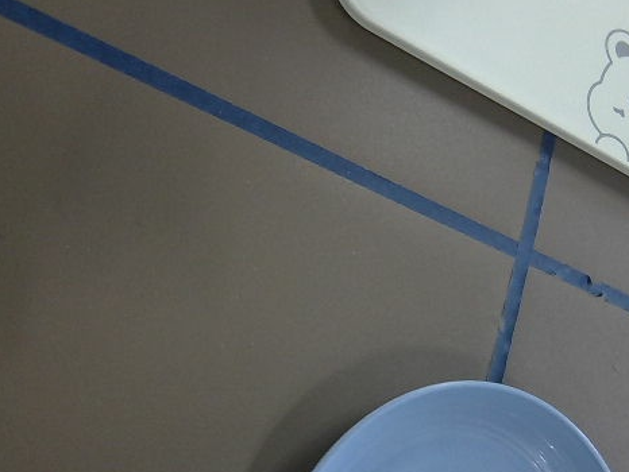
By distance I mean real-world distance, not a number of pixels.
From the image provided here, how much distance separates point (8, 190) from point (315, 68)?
0.157m

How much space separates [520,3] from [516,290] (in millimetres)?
177

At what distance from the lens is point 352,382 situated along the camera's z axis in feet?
1.002

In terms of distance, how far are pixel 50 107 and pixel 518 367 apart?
269 millimetres

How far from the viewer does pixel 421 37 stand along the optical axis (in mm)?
352

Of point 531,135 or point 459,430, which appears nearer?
point 459,430

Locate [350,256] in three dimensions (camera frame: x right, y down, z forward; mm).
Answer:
(18, 11, 318)

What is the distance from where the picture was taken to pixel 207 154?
300 millimetres

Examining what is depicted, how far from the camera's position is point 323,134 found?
32.4 centimetres

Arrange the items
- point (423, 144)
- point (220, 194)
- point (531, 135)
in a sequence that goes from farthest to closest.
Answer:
1. point (531, 135)
2. point (423, 144)
3. point (220, 194)

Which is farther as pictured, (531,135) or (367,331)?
(531,135)

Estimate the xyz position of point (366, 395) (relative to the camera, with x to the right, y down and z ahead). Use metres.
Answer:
(0.026, 0.079, 0.306)

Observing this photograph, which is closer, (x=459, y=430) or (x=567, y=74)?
(x=459, y=430)

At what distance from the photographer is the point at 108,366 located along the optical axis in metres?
0.269

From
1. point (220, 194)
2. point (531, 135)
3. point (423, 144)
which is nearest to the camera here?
point (220, 194)

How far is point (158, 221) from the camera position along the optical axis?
28.7 centimetres

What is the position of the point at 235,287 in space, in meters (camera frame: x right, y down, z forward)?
(-0.037, 0.024, 0.295)

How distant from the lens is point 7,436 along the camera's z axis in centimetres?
25.1

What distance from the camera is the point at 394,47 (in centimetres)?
34.8

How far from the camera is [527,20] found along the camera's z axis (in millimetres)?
382

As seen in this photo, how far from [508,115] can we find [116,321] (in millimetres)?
246

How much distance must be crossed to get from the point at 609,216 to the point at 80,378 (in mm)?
313

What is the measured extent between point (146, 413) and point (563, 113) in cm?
29.1
